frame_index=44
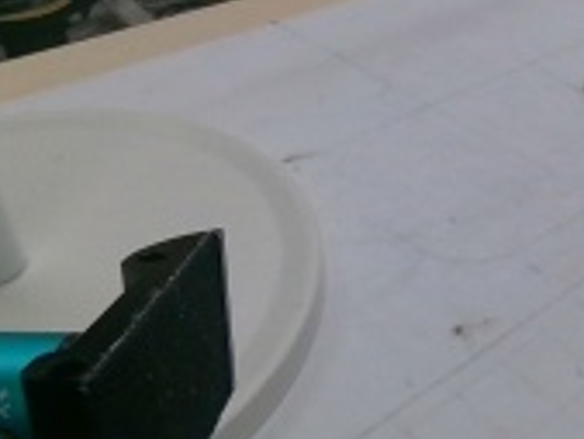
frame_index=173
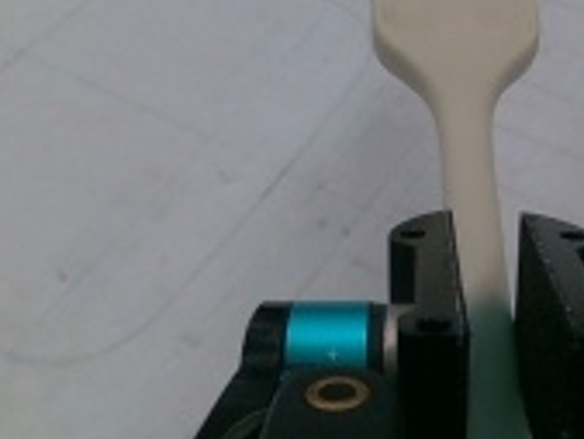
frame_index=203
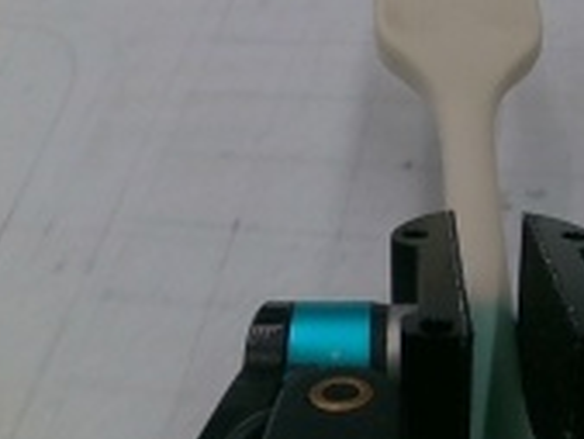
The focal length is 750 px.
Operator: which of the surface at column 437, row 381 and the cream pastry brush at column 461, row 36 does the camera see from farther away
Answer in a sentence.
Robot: It's the cream pastry brush at column 461, row 36.
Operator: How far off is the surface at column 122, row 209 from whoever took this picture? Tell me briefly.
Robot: Around 7.1 inches.
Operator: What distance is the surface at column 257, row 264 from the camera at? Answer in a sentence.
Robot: I'd say 6.4 inches.
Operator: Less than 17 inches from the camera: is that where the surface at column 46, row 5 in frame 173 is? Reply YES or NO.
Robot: YES.
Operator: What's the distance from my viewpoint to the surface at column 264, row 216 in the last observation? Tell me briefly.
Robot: About 6.7 inches.
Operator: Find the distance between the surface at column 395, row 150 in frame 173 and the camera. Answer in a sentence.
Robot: It's 8.2 inches away.
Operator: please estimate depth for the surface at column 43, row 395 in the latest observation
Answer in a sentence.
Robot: It's about 6.2 inches away.
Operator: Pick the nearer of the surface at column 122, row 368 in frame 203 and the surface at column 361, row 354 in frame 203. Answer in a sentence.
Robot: The nearer one is the surface at column 361, row 354 in frame 203.
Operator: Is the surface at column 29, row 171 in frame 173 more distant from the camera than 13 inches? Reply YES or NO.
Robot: NO.
